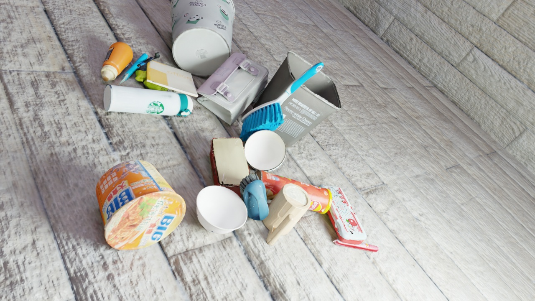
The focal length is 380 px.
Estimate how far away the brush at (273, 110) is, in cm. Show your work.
Opposite edges: (242, 124), (323, 66)
Real size across the line of sight ≈ 27.5 cm
Size in the image = √((323 − 242)² + (124 − 66)²) = 100 px
Distance from the camera = focal length × real size ÷ size in the image = 380 × 27.5 ÷ 100 = 104.5 cm
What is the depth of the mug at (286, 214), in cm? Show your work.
Opposite edges: (307, 193), (266, 242)
Real size across the line of sight ≈ 15.3 cm
Size in the image = √((307 − 266)² + (242 − 193)²) = 64 px
Distance from the camera = focal length × real size ÷ size in the image = 380 × 15.3 ÷ 64 = 90.8 cm
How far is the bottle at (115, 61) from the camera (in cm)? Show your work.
Opposite edges: (128, 45), (101, 76)
Real size across the line of sight ≈ 11.5 cm
Size in the image = √((128 − 101)² + (76 − 45)²) = 41 px
Distance from the camera = focal length × real size ÷ size in the image = 380 × 11.5 ÷ 41 = 106.6 cm
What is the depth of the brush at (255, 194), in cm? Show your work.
Opposite edges: (248, 175), (262, 220)
Real size across the line of sight ≈ 10.8 cm
Size in the image = √((262 − 248)² + (220 − 175)²) = 47 px
Distance from the camera = focal length × real size ÷ size in the image = 380 × 10.8 ÷ 47 = 87.3 cm
